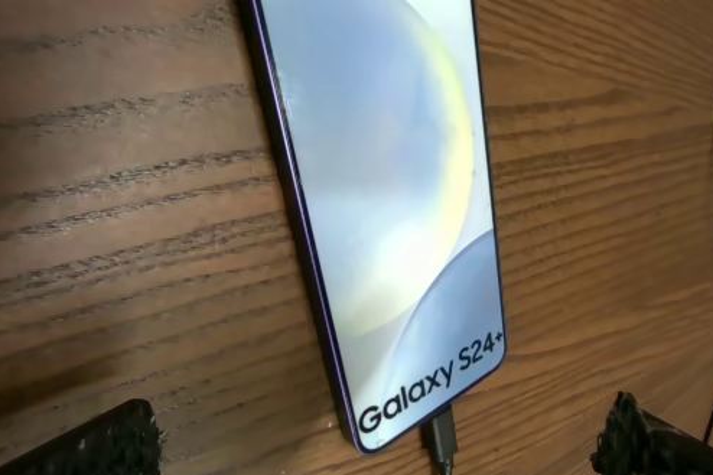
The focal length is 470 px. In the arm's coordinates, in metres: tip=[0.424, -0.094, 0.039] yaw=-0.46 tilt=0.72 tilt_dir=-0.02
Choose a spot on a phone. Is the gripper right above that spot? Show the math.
Phone: pixel (365, 64)
Where the gripper would land: (276, 355)
Offset right in the picture ~ 0.024 m
Offset up in the picture ~ 0.081 m
Picture right, in the arm's axes = (cos(yaw), sin(yaw)) = (cos(-0.46), sin(-0.46)) = (0.896, -0.444)
Picture up, in the arm's axes = (-sin(yaw), cos(yaw)) = (0.444, 0.896)
Move = offset right * picture right + offset up * picture up = 0.024 * (0.896, -0.444) + 0.081 * (0.444, 0.896) = (0.057, 0.062) m
New position = tip + move = (0.424, -0.094) + (0.057, 0.062) = (0.481, -0.032) m
Length of the move = sqrt(0.057**2 + 0.062**2) = 0.084 m
Lined up (within 0.02 m)? 0.084 >= 0.02, so no
